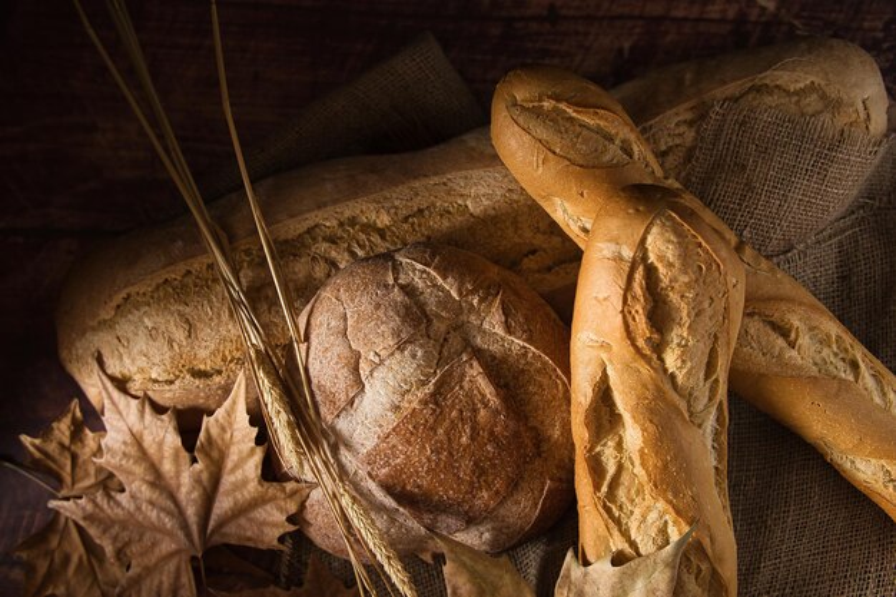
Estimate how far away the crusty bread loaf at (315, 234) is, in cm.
66.2
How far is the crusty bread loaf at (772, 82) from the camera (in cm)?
67.3
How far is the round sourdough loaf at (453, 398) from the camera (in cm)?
61.5
